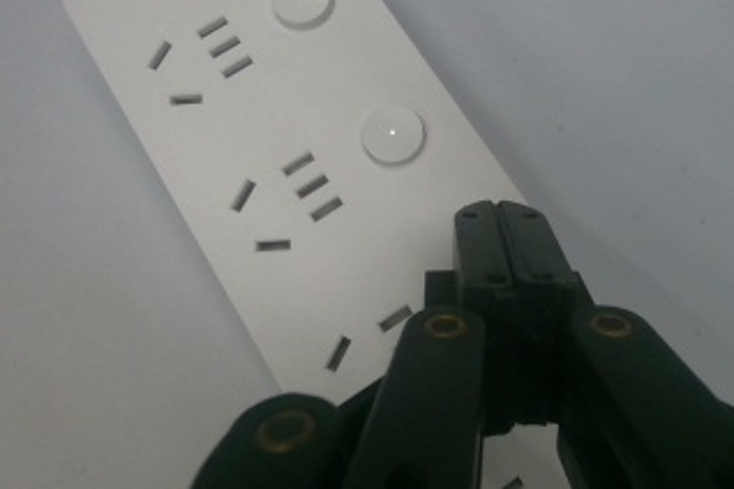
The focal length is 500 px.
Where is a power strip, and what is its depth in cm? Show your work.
Position in the image: (324, 160)
Edge pixels: (172, 195), (418, 53)
Apparent span = √((418 - 172)² + (195 - 53)²) = 284 px
True span ≈ 6.6 cm
Distance = focal length · true span / apparent span = 500 · 6.6 / 284 = 11.6 cm
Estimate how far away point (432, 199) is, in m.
0.112
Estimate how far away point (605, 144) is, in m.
0.148
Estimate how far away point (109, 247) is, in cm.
14.2
